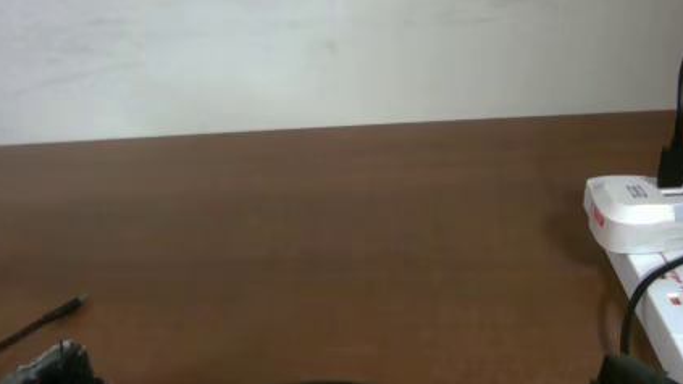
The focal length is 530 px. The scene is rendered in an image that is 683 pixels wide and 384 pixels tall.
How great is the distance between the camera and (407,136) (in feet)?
1.95

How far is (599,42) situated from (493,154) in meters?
0.18

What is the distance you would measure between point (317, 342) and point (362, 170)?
0.23m

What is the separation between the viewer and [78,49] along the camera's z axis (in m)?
0.62

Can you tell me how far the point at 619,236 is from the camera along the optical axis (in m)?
0.33

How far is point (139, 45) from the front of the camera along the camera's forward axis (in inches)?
24.08

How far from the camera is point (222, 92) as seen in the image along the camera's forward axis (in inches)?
24.83

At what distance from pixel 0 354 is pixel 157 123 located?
362mm

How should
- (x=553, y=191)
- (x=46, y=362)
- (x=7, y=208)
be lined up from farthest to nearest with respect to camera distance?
1. (x=7, y=208)
2. (x=553, y=191)
3. (x=46, y=362)

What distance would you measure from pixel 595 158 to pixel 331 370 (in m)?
0.34

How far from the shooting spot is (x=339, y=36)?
0.58 m

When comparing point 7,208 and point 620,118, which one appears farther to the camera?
point 620,118

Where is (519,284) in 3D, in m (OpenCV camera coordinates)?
(0.123, 0.064, 0.362)

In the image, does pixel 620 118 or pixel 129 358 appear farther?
pixel 620 118

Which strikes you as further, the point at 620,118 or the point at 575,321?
the point at 620,118

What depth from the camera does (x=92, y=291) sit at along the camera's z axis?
0.41 meters

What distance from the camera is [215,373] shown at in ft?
1.05

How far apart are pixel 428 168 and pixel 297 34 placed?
0.705 feet

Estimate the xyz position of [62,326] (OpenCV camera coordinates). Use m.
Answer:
(-0.198, 0.096, 0.374)

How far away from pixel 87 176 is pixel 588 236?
0.51m

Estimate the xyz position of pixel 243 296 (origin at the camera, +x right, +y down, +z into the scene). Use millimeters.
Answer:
(-71, 75, 383)

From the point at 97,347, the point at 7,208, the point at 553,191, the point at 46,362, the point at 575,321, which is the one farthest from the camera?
the point at 7,208

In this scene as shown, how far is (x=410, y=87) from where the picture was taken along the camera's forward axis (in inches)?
23.81
